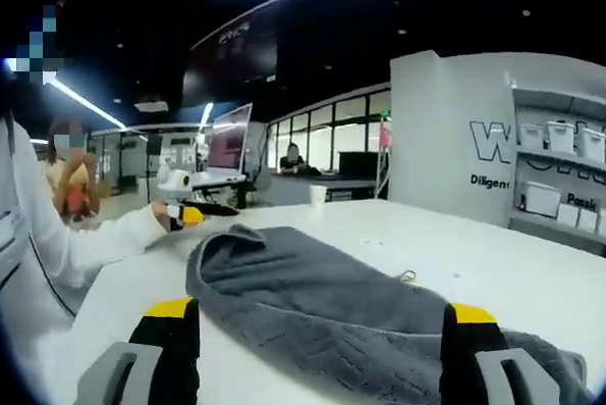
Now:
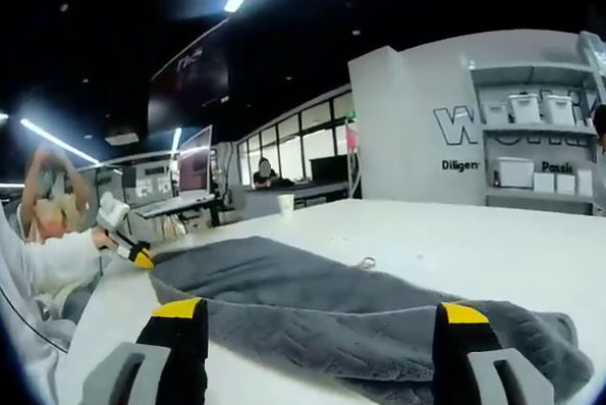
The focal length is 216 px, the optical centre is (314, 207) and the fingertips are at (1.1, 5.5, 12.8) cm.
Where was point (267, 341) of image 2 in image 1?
[315, 356]
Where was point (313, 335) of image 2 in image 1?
[363, 355]
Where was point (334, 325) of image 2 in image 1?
[385, 345]
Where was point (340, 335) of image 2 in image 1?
[391, 356]
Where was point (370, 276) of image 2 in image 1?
[411, 291]
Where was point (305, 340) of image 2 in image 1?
[355, 360]
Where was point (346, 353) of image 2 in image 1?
[394, 376]
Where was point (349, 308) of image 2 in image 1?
[393, 326]
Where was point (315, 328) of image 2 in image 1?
[364, 347]
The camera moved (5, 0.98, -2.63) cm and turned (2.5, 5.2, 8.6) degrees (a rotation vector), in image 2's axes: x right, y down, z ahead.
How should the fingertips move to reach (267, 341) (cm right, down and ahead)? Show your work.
Match in image 1: (315, 356)
Lens distortion: too large to triangulate
Depth: about 18.5 cm
Right of the camera: about -4.8 cm
Down from the camera: about 13.6 cm
From the fingertips = (right, down, depth) - fingertips = (-4.8, 13.6, 18.5) - (1.1, 5.5, 12.8) = (-5.9, 8.1, 5.7) cm
Between the fingers? no
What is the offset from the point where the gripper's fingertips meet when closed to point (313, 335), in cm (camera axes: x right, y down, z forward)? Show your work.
Match in image 1: (363, 355)
Lens distortion: too large to triangulate
Depth: about 18.0 cm
Right of the camera: about -0.2 cm
Down from the camera: about 12.2 cm
From the fingertips = (right, down, depth) - fingertips = (-0.2, 12.2, 18.0) - (1.1, 5.5, 12.8) = (-1.3, 6.7, 5.2) cm
Between the fingers? no
